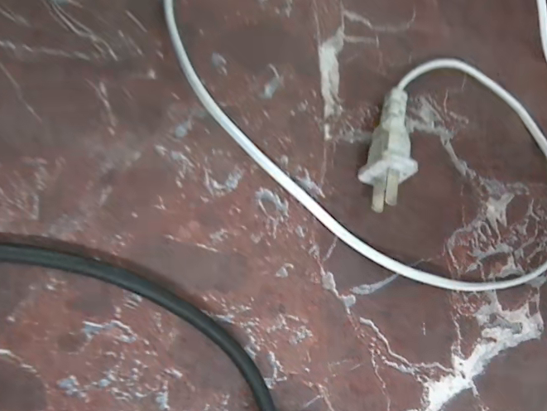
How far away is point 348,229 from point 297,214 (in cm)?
2.8

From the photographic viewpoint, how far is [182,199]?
24.9 centimetres

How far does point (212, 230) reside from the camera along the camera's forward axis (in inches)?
9.91

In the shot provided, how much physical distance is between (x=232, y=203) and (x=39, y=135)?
0.079 m

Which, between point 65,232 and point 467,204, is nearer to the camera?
point 65,232

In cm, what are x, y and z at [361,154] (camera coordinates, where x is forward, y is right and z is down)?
(28.5, 4.6, -2.3)

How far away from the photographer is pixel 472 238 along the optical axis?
11.95 inches

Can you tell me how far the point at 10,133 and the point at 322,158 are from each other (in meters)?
0.132

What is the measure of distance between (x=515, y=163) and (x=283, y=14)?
15.6cm

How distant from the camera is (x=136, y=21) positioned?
0.255 meters

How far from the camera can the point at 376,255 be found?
27.3 centimetres

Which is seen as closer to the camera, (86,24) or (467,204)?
(86,24)

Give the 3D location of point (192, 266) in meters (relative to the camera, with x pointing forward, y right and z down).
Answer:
(0.247, -0.034, 0.026)

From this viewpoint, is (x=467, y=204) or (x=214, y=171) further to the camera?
(x=467, y=204)

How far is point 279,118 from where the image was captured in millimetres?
271

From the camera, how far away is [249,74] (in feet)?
0.882

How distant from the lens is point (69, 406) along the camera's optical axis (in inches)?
8.68

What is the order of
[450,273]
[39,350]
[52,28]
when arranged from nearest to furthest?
[39,350] < [52,28] < [450,273]

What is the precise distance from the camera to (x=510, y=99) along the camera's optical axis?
323 mm

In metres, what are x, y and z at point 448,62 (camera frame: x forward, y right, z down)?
(0.308, 0.097, -0.071)

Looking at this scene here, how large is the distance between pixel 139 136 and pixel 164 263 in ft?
0.167

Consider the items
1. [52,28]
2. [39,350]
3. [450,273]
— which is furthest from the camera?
[450,273]

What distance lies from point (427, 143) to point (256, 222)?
10.7 cm
